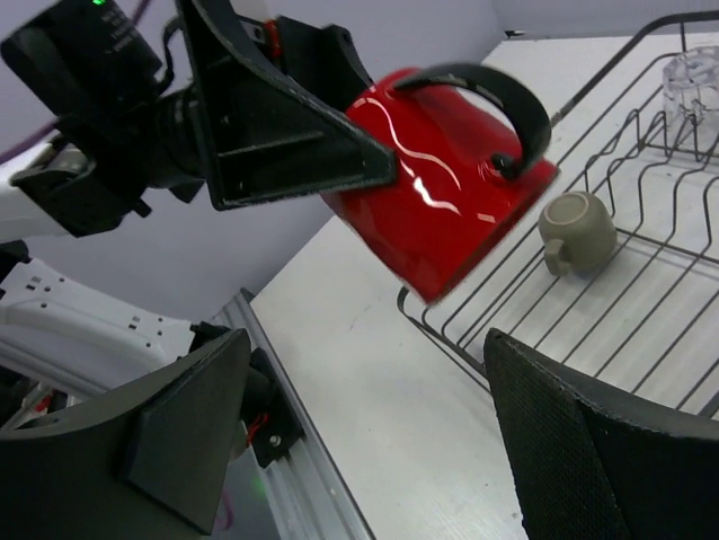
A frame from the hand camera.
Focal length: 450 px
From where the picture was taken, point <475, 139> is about 0.179 m away.
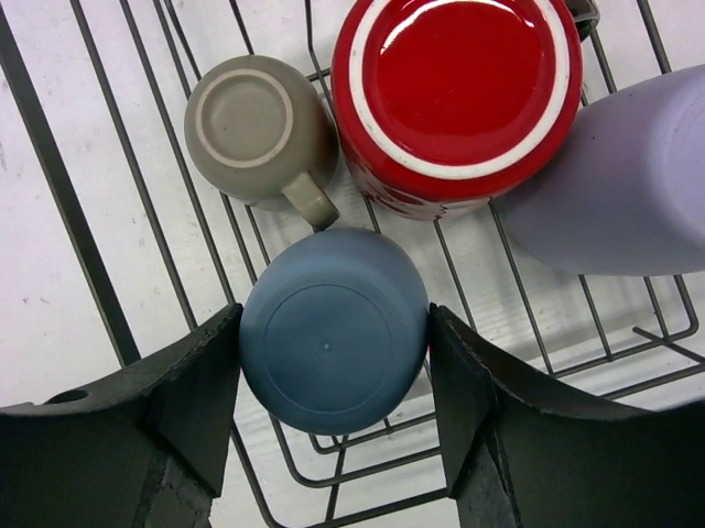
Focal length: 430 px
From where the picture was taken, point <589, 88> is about 0.234 m away.
